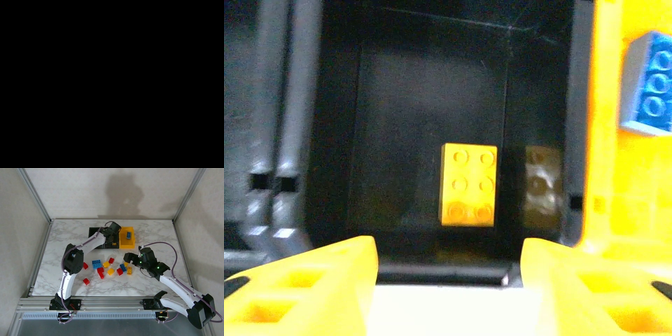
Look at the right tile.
Distance from the claw tips to the yellow brick seen at (468, 185) is estimated at 72 mm.
